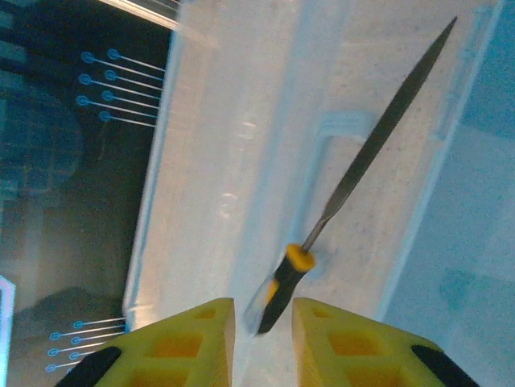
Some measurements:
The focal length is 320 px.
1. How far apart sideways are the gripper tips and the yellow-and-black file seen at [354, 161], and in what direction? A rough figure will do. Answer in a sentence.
The arm's lateral step to align the jaws with the yellow-and-black file seen at [354, 161] is 4 centimeters right.
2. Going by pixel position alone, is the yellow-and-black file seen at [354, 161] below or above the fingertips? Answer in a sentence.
The yellow-and-black file seen at [354, 161] appears above the fingertips in the picture.
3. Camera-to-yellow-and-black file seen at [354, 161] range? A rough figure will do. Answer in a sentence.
The depth of the yellow-and-black file seen at [354, 161] is 14 centimeters.
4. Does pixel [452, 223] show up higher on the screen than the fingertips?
Yes.
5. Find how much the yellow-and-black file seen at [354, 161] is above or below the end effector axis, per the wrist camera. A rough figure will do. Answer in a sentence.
In the wrist view, the vertical jog that puts the tool tip in line with the yellow-and-black file seen at [354, 161] is 2 centimeters up.
